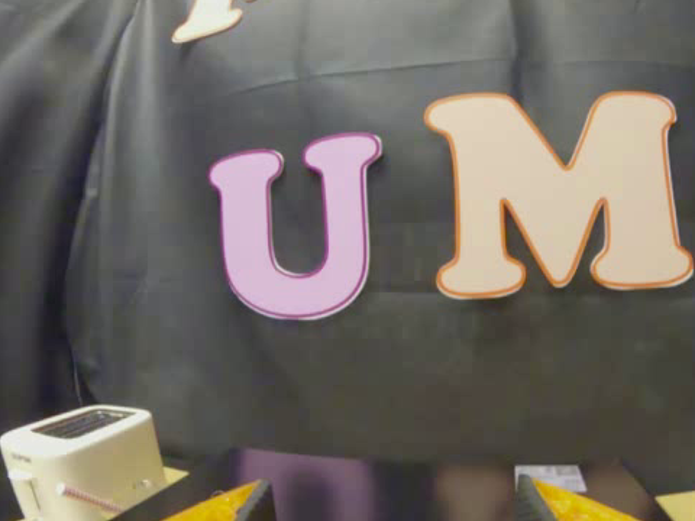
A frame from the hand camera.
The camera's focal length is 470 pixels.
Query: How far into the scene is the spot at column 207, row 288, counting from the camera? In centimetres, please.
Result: Estimated at 74.3 centimetres.
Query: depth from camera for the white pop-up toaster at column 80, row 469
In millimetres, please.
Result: The white pop-up toaster at column 80, row 469 sits about 396 millimetres away.
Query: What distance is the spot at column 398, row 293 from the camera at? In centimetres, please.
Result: It's roughly 62.4 centimetres from the lens.
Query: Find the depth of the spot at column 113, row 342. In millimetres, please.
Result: About 814 millimetres.
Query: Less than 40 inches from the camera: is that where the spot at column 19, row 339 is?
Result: Yes.
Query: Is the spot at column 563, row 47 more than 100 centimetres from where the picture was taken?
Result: No.
